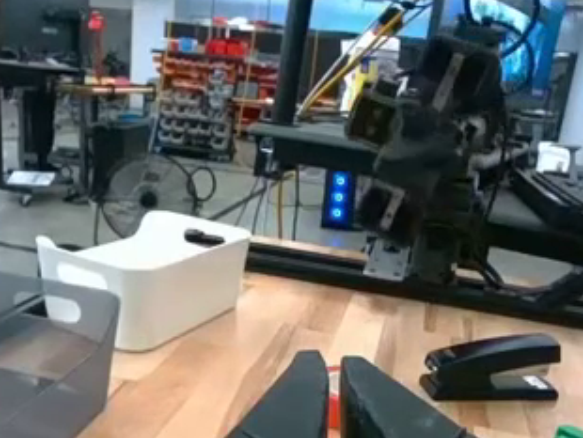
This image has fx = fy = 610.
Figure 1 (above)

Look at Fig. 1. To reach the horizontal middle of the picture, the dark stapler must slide left.
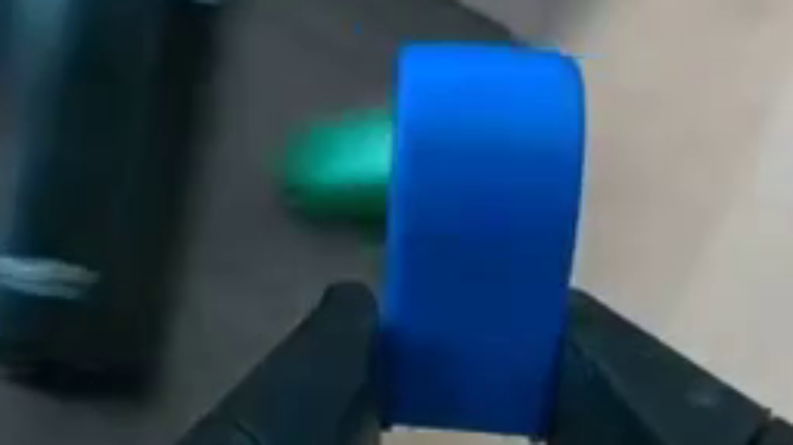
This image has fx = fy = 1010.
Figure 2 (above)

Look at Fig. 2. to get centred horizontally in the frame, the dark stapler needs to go right.
